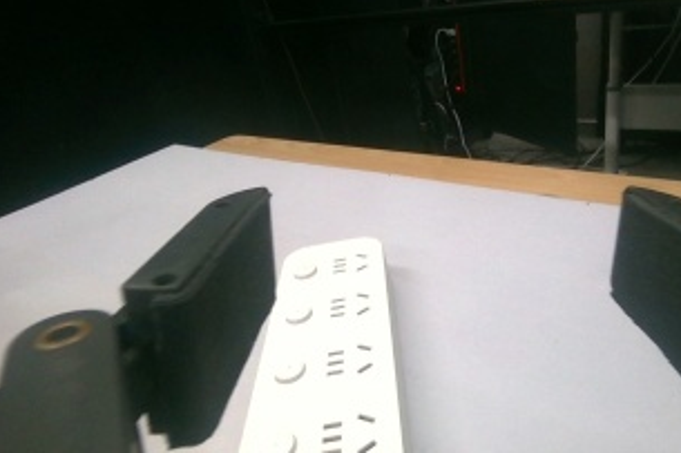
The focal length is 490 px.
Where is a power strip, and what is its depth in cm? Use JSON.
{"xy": [324, 396], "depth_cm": 21.8}
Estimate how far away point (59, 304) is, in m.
0.374
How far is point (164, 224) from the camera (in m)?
0.487
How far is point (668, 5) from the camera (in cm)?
97.9
